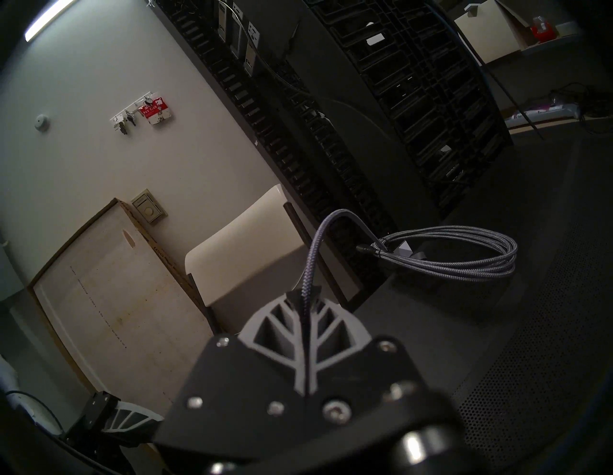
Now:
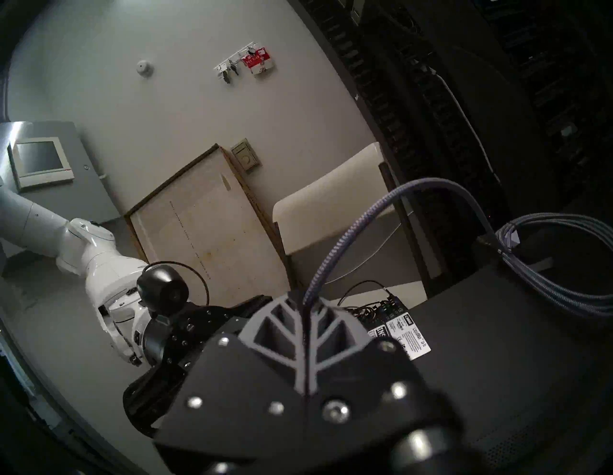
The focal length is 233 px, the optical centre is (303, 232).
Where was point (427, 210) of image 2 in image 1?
[334, 238]
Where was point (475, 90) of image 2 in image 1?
[353, 135]
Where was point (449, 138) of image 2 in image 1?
[342, 172]
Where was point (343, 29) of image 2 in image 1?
[238, 79]
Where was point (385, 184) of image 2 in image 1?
[292, 222]
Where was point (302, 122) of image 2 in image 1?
[206, 169]
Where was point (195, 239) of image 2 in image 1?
[102, 305]
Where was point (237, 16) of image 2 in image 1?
[134, 66]
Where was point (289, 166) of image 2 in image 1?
[197, 213]
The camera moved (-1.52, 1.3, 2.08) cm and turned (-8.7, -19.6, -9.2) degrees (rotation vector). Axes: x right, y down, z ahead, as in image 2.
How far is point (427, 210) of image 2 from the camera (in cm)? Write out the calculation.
In image 1: (334, 238)
Lens distortion: small
With the camera's turn undone = (334, 238) rotated by (8.7, 19.6, 9.2) degrees = (424, 213)
Disparity in x = 424 - 427 = -3 px, too small to triangulate
Depth ≈ 95.0 cm
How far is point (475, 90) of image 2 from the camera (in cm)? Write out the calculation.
In image 1: (353, 135)
Lens distortion: too large to triangulate
Depth ≈ 31.3 cm
